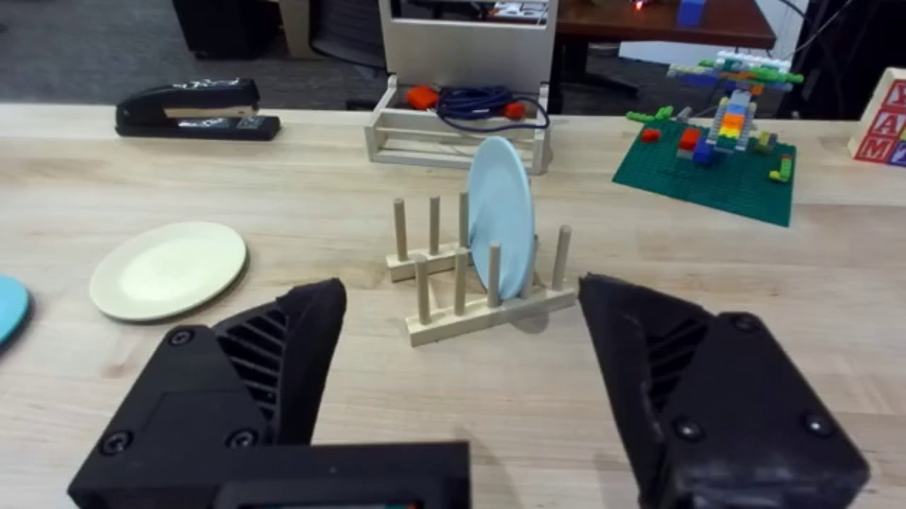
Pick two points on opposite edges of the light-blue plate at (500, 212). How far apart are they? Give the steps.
Physical span ≈ 11.0 cm
Edges: (501, 137), (501, 299)
Span in pixels = 299 - 137 = 162 px
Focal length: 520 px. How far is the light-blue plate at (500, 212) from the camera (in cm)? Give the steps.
Depth = focal length × physical span / span in pixels = 520 × 11.0 / 162 = 35.3 cm
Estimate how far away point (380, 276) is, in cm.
41.6
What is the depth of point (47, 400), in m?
0.33
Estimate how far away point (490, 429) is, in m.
0.31
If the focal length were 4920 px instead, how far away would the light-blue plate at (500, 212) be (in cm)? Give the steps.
Depth = focal length × physical span / span in pixels = 4920 × 11.0 / 162 = 334.1 cm
